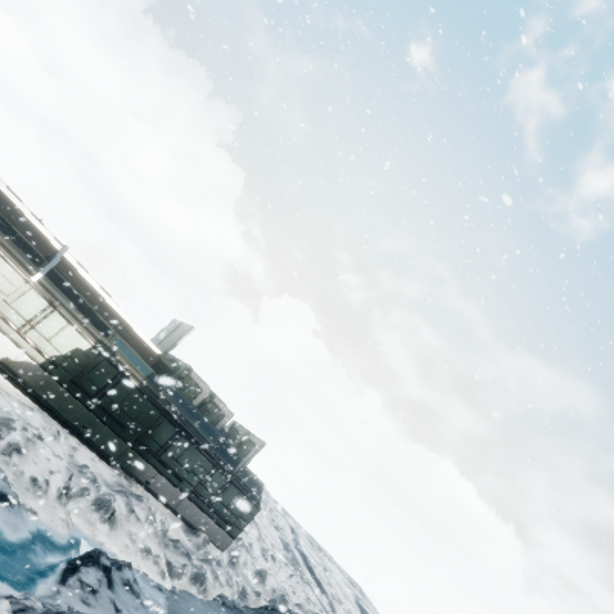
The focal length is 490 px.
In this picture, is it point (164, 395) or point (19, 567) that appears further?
point (164, 395)

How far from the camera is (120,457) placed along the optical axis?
19.9m

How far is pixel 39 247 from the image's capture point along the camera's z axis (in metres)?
19.7

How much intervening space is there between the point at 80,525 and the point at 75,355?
6682mm

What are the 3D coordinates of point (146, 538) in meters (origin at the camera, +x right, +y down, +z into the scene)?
(-5.37, 7.83, 16.45)

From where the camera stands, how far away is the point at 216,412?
24.0 m

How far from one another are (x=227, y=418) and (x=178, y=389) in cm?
402

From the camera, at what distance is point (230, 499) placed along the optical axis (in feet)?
74.3

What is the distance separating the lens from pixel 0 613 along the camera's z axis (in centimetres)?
521

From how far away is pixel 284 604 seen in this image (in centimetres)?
2491

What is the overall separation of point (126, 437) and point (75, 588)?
388 inches

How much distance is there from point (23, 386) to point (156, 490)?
686 cm

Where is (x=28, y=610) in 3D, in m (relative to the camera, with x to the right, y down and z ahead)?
(-3.53, 3.88, 6.26)

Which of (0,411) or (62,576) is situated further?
(0,411)

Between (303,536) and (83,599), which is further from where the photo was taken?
(303,536)

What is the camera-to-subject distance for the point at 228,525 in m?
22.7

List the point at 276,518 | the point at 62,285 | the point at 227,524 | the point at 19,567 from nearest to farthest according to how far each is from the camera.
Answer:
the point at 19,567, the point at 227,524, the point at 62,285, the point at 276,518

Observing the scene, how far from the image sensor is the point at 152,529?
17.2 meters

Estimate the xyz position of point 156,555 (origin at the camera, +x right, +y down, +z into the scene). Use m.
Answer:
(-4.93, 8.26, 16.16)

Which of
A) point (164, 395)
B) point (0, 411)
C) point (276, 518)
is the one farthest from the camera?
point (276, 518)

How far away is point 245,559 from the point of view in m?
25.3

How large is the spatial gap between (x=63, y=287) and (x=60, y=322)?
6.76 m

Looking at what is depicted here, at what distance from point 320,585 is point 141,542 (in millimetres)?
29732
